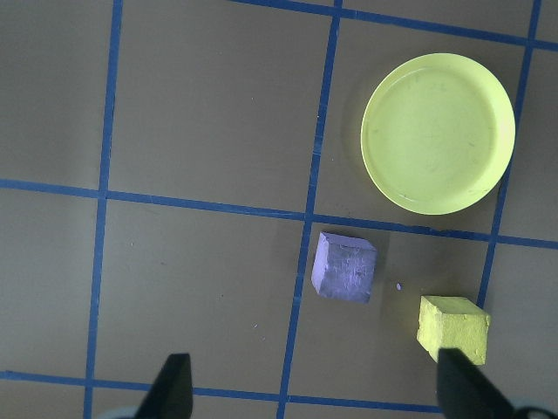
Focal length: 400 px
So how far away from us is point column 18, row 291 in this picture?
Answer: About 19.0 inches from the camera.
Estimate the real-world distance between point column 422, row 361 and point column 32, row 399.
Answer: I'd say 19.7 inches.
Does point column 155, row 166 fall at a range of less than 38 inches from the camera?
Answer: yes
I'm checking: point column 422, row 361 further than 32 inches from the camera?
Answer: no
